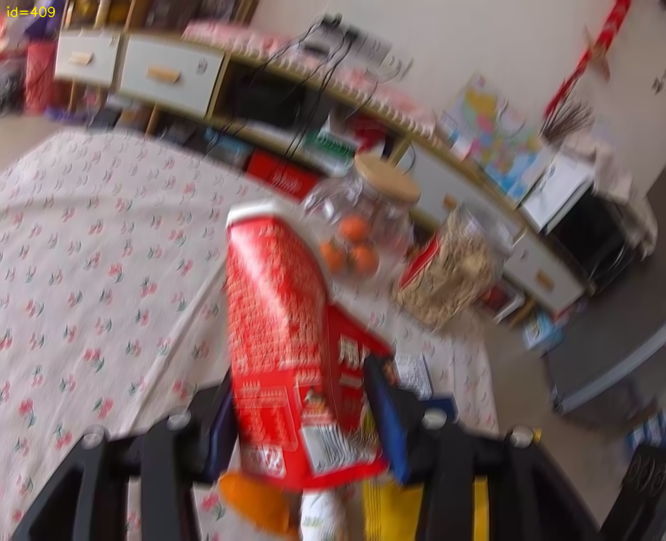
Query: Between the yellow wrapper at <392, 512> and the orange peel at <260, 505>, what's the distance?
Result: It's about 10.3 centimeters.
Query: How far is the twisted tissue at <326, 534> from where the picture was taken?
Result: 14.7 centimeters from the camera.
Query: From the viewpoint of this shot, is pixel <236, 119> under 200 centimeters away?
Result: Yes.
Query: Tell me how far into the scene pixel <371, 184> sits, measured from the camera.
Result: The depth is 29.5 centimeters.
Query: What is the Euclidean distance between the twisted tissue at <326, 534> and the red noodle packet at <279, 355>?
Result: 16.9 centimeters or so.
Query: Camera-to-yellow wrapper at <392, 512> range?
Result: That's 17.5 centimeters.
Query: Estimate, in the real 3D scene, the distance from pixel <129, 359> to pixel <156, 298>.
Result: approx 6.2 centimeters
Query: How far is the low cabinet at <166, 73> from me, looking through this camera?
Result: Roughly 64.7 centimeters.
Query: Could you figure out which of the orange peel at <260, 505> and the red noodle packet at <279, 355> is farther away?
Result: The orange peel is further away.
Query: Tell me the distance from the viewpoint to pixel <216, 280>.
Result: I'd estimate 27.3 centimeters.
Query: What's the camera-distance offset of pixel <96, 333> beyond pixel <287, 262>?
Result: Pixel <96, 333> is farther by 9.6 centimeters.
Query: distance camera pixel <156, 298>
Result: The camera is 23.0 centimeters from pixel <156, 298>.
